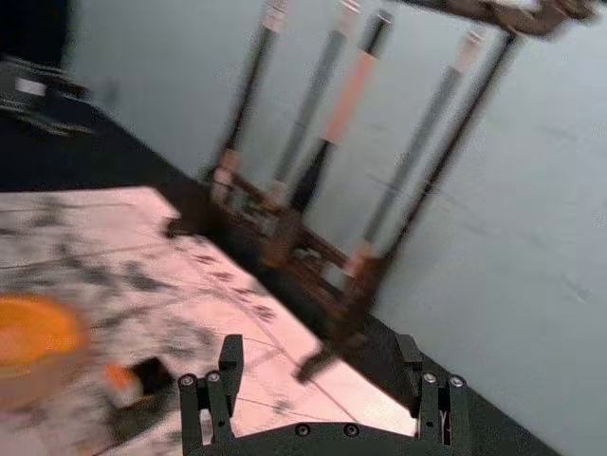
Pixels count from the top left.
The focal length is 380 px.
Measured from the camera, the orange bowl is 26.7 cm away.
